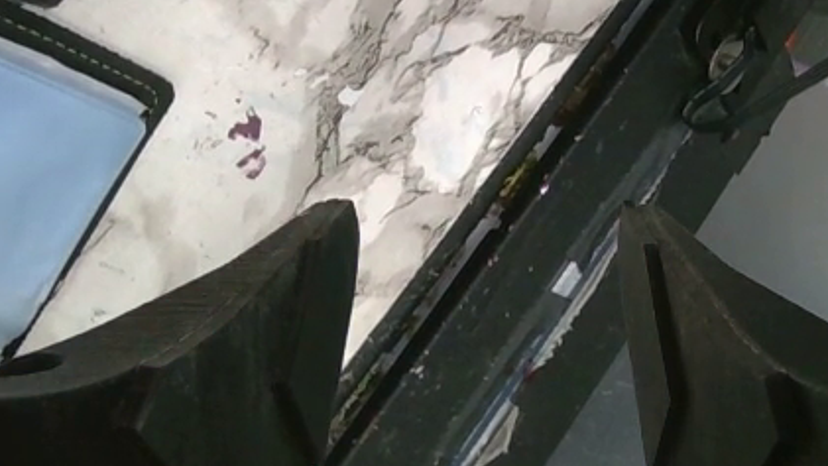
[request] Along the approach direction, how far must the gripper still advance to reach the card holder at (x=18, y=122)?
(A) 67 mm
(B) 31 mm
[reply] B
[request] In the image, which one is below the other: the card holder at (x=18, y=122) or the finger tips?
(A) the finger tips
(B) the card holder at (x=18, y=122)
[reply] A
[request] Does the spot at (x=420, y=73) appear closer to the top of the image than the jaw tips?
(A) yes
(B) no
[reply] A
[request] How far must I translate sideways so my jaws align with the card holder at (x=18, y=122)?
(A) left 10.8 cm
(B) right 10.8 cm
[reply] A
